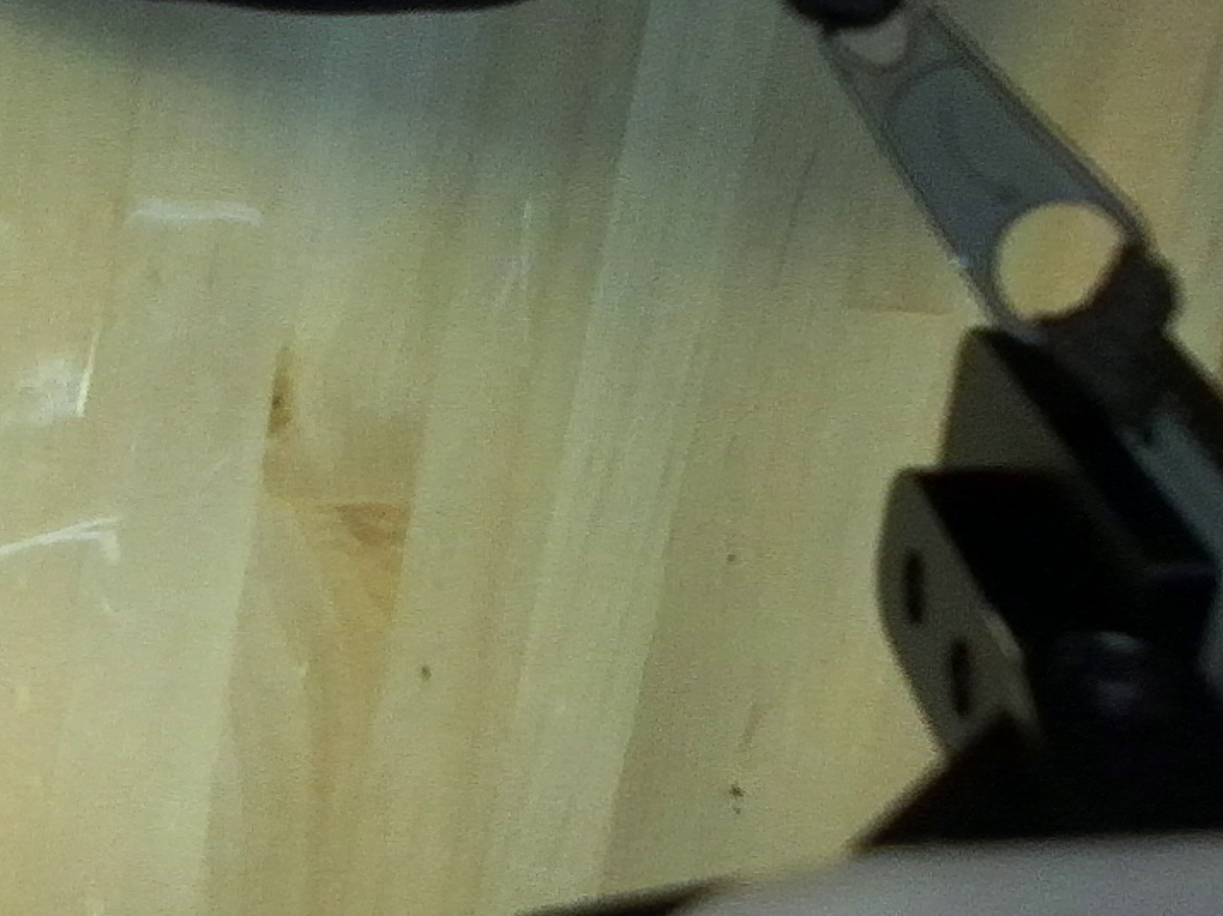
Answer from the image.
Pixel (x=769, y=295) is 0 mm above the work surface.
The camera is 234 mm above the work surface.
